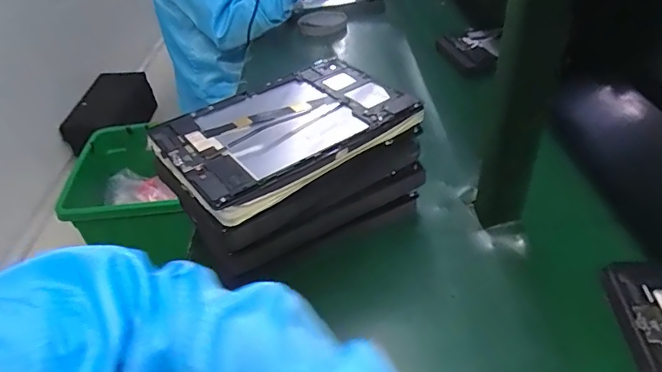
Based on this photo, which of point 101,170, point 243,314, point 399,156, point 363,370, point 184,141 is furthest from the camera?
point 101,170

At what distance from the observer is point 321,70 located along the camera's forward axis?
56.6 cm

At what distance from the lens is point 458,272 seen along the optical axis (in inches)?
20.61

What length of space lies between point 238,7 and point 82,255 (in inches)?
36.85

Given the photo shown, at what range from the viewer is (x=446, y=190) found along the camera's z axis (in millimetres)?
628

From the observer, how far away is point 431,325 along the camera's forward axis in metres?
0.49

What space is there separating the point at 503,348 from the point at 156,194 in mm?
804

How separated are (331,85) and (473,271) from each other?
26.6cm

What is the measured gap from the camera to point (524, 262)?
52.6 centimetres

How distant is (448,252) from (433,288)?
52 mm

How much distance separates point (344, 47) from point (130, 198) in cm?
60.0

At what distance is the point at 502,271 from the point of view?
522 mm

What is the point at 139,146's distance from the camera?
1.21 meters

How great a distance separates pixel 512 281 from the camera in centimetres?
51.1

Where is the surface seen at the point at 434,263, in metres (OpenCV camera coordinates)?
(0.116, 0.087, 0.534)

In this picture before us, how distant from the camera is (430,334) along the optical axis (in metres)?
0.48

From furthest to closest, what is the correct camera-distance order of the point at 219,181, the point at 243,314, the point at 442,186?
the point at 442,186
the point at 219,181
the point at 243,314

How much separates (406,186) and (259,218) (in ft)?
0.63

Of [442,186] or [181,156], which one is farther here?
[442,186]

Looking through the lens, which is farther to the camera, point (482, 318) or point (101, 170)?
point (101, 170)

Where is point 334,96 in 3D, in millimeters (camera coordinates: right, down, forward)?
(3, -98, 512)

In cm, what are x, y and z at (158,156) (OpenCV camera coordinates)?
(-18.0, -3.1, 48.4)

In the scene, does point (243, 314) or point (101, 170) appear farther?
point (101, 170)
